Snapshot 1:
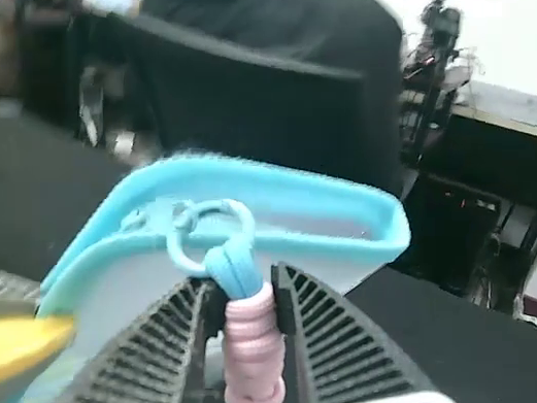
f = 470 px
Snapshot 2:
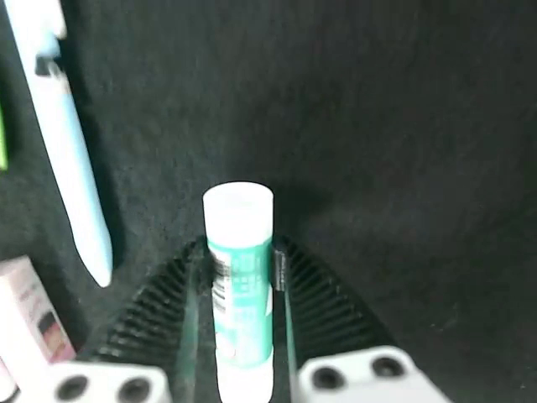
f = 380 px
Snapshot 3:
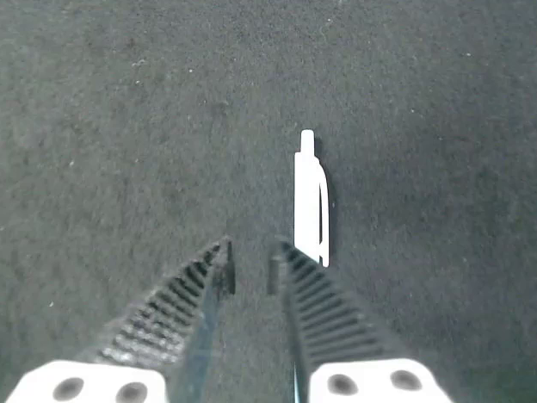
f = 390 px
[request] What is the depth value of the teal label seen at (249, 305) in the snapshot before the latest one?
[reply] 12.3 centimetres.
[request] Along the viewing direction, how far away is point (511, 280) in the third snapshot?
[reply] 17.4 centimetres.
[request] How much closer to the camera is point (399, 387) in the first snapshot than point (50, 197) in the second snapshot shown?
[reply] 5.6 centimetres.
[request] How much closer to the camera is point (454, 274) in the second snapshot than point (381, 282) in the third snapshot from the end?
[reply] 30.2 centimetres.
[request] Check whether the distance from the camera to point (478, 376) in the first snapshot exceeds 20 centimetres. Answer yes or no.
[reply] Yes.
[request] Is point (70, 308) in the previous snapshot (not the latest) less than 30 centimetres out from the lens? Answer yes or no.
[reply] Yes.
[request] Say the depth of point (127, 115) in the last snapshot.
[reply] 18.8 centimetres.
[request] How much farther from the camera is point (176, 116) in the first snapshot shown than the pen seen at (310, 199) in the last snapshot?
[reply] 53.0 centimetres.
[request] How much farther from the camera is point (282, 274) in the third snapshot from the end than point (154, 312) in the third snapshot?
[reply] 3.0 centimetres.
